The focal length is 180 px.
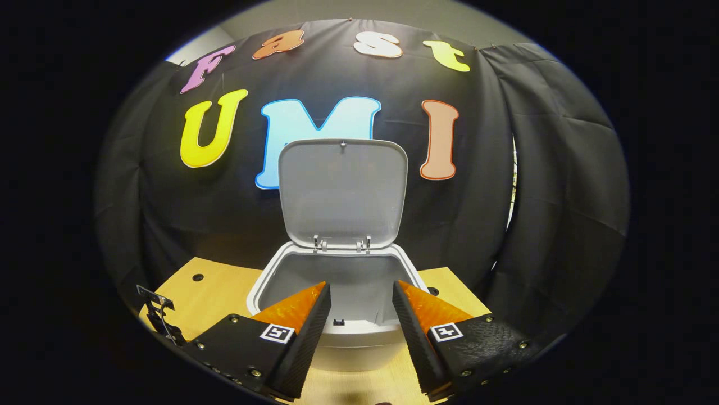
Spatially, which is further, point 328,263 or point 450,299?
point 450,299

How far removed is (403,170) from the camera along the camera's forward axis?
0.810 ft

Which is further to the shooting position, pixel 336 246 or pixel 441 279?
pixel 441 279

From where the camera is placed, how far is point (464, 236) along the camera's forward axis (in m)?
0.604

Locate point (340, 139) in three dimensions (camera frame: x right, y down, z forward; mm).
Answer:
(-26, -105, 225)

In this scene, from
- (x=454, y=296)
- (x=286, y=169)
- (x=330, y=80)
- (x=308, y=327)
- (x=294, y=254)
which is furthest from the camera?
(x=454, y=296)

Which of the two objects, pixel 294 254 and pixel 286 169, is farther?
pixel 294 254

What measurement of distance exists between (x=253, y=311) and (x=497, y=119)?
0.917m

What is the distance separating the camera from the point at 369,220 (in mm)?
281

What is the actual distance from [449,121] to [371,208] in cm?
47.6

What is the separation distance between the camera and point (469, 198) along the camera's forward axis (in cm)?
56.9

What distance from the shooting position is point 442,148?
19.77 inches

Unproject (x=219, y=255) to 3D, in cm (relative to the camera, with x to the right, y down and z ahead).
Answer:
(-54.3, 20.6, 50.7)

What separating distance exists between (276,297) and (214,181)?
0.486 m

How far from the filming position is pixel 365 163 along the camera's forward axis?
242mm

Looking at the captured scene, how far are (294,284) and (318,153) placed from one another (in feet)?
0.878

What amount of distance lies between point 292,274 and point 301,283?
43mm

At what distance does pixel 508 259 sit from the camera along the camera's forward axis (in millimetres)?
513

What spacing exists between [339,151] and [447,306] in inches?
9.13

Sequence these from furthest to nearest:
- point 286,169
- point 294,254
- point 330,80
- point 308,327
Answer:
point 330,80, point 294,254, point 286,169, point 308,327

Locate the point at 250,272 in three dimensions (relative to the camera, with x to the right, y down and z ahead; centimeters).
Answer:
(-39.9, 26.5, 52.0)

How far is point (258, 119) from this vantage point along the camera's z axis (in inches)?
16.22

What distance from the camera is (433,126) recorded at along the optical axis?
475 mm
